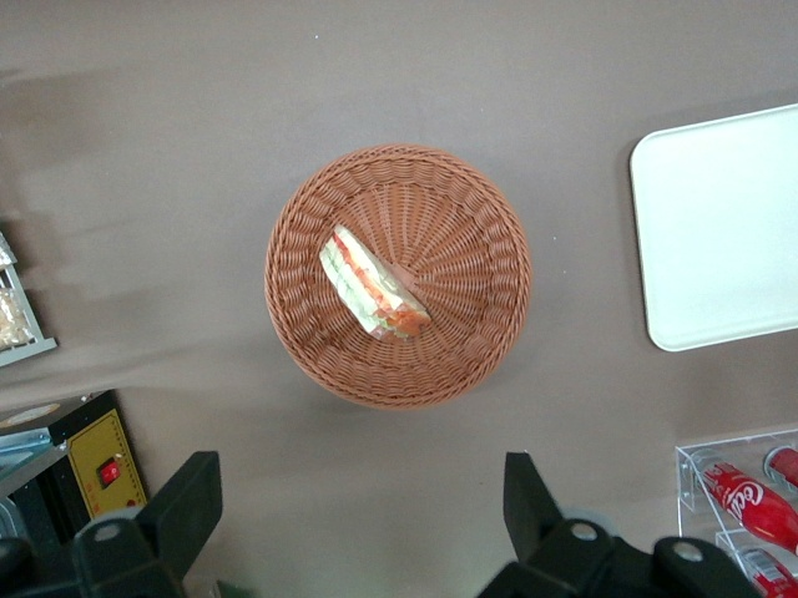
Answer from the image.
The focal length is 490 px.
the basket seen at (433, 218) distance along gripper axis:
421 mm
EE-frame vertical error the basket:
85 mm up
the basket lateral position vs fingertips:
50 mm right
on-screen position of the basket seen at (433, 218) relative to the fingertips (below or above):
above
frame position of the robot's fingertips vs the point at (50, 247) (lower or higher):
lower
